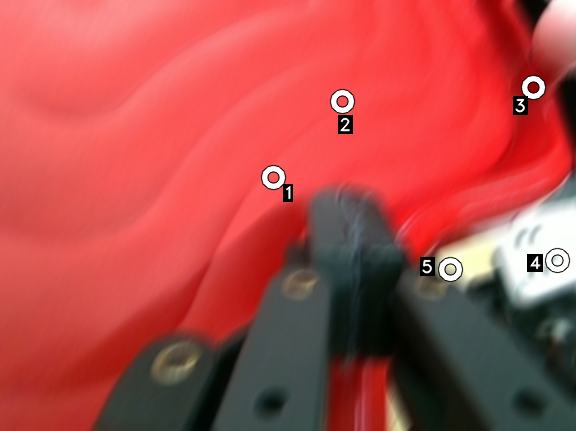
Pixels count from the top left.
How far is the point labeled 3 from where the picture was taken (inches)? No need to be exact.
7
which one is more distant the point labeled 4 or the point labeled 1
point labeled 4
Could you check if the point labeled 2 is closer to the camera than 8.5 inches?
Yes
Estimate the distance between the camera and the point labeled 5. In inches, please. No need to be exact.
19
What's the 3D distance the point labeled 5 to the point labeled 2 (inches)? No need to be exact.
16
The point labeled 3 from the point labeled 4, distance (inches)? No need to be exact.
3
